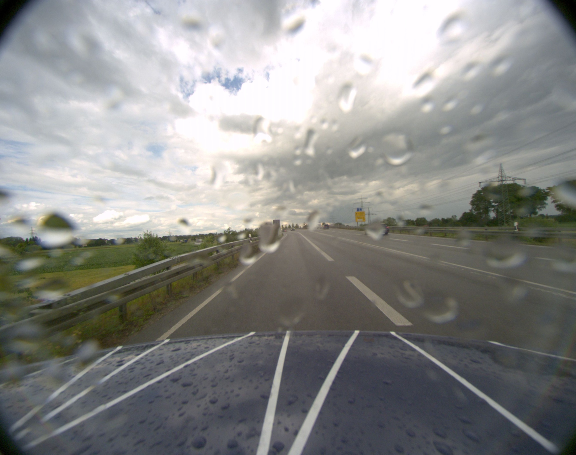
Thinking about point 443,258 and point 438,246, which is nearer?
point 443,258

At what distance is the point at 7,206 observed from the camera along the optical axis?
7884mm

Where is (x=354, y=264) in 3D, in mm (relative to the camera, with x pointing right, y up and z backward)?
(2779, -1460, -8651)

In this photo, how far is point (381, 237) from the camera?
22252 millimetres

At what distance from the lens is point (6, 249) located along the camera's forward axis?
7271 mm

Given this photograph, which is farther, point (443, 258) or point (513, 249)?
point (513, 249)

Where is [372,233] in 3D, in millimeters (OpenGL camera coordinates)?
(11101, -513, -26943)

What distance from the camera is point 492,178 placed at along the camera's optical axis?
70.8m

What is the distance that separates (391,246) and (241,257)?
10.6 meters

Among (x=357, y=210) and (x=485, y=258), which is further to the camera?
(x=357, y=210)

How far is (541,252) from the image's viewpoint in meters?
9.28

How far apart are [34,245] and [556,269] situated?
17678mm

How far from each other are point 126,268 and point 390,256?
42305 mm

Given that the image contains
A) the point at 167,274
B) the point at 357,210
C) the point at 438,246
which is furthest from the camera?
the point at 357,210

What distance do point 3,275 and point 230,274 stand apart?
5880cm

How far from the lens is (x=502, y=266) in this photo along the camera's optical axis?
23.2ft

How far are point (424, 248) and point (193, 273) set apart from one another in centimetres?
1298

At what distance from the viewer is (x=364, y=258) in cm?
977

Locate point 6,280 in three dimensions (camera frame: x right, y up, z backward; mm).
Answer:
(-42221, -7575, -30187)

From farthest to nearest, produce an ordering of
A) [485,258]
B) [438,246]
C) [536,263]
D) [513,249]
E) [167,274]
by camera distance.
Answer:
[438,246] → [513,249] → [485,258] → [536,263] → [167,274]

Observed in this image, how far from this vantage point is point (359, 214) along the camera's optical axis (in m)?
49.0

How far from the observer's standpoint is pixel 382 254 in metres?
11.1

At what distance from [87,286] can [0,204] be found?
2131cm
